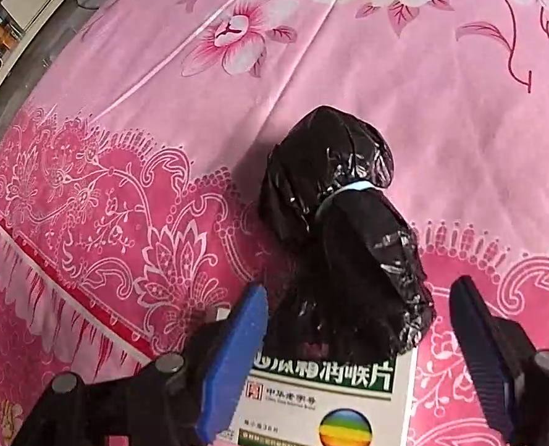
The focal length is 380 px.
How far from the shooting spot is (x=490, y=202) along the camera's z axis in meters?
0.170

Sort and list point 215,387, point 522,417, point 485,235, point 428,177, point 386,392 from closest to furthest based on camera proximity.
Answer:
1. point 522,417
2. point 215,387
3. point 386,392
4. point 485,235
5. point 428,177

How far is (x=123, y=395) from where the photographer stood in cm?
8.0

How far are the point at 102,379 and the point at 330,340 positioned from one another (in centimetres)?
16.5

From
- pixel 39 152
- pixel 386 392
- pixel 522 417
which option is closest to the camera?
pixel 522 417

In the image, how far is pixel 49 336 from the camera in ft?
0.821

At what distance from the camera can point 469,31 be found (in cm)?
20.6

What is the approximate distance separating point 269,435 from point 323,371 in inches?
1.63

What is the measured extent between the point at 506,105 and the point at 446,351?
5.60 inches

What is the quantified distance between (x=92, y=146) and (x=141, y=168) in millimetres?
71

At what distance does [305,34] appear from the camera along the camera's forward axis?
25.3cm

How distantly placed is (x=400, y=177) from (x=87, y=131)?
26.6cm

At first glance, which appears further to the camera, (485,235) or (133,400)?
(485,235)

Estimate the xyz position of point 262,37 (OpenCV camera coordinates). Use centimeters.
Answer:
(-1.5, -14.0, 26.8)

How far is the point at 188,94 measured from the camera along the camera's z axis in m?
0.272

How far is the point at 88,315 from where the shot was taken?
0.785 feet

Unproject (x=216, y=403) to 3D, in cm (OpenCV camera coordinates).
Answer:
(-1.5, 4.1, 8.0)

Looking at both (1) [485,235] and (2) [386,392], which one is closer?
(2) [386,392]

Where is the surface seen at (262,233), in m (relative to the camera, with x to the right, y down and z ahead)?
(-0.007, 0.006, 0.214)

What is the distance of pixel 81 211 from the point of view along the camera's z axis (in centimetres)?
27.6

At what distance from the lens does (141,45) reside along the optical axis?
1.065ft

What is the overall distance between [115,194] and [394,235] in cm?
20.6

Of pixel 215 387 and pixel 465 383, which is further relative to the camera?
pixel 465 383
